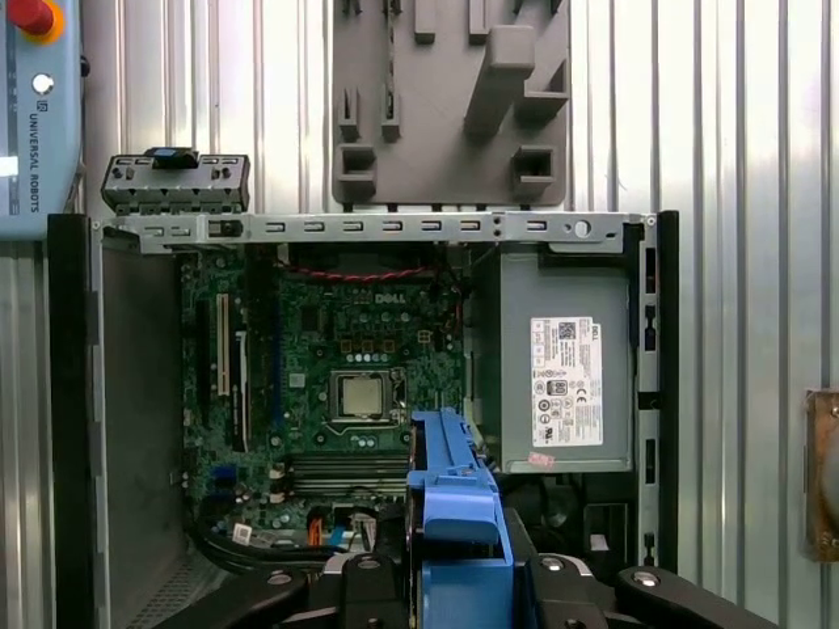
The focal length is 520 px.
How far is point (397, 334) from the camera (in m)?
0.447
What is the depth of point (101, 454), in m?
0.296
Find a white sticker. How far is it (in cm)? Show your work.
Position in the image: (566, 361)
Edge pixels: (566, 317), (566, 446)
Size in the image = 446 − 317 = 129 px
Actual size ≈ 7.7 cm
Depth = focal length × actual size / size in the image = 520 × 7.7 / 129 = 31.0 cm
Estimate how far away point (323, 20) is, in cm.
46.1
